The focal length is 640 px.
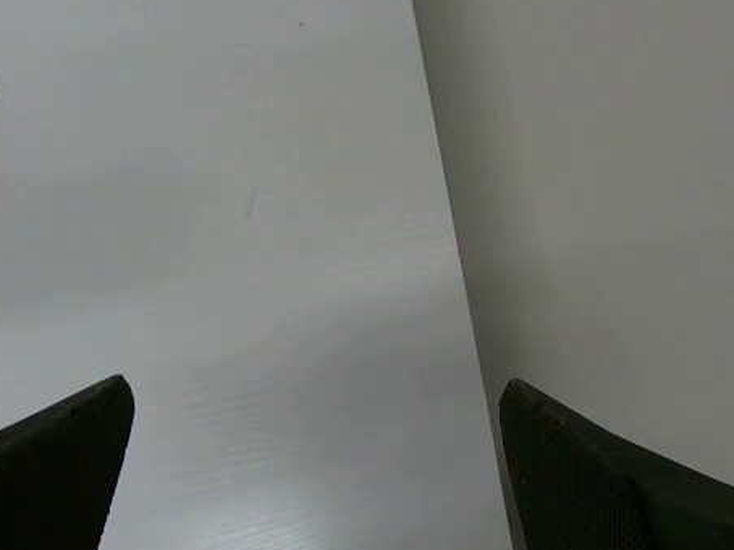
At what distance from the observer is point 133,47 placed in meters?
0.315

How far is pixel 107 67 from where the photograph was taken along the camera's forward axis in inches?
12.16

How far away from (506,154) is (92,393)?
0.305m

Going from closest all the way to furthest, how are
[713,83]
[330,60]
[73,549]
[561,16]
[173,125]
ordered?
1. [73,549]
2. [173,125]
3. [330,60]
4. [561,16]
5. [713,83]

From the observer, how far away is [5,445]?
0.096m

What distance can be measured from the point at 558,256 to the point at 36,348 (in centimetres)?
28.7

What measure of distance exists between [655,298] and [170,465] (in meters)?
0.302

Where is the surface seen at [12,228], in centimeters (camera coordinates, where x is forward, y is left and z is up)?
(28.4, 16.3, 2.1)

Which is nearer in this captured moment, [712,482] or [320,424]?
[712,482]

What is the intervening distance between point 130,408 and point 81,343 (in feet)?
0.539

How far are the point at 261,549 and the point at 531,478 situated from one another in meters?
0.232

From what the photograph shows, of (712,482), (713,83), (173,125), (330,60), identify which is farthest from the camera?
(713,83)

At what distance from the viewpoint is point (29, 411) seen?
0.278 metres

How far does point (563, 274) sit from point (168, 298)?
0.227 meters

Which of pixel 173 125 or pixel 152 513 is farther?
pixel 173 125

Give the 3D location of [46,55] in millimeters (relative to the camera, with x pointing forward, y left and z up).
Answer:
(298, 152, 104)

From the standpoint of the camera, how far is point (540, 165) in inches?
15.08

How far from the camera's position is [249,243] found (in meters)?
0.329

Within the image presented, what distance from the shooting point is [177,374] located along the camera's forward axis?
30.7 cm

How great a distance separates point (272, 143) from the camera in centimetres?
33.9

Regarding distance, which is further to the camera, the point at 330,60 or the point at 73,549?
the point at 330,60

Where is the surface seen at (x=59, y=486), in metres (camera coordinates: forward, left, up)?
(0.106, 0.054, -0.037)

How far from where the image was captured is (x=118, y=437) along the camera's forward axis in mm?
136
